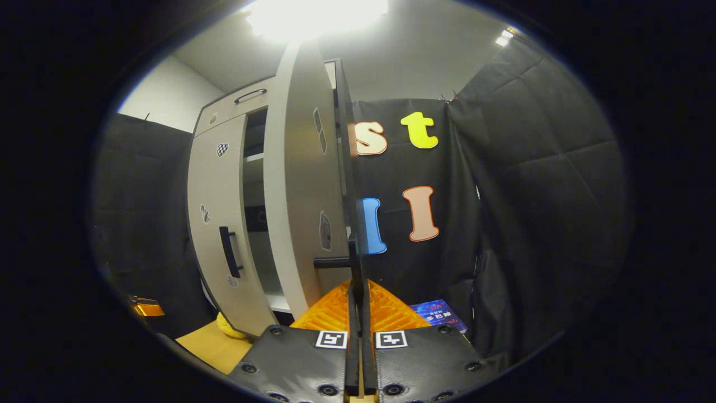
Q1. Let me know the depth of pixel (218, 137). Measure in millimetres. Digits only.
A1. 356

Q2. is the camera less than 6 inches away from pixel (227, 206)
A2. no

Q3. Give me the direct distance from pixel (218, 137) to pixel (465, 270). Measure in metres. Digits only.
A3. 1.247

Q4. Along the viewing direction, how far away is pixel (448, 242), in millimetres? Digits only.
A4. 868

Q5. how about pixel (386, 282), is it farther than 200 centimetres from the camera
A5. no

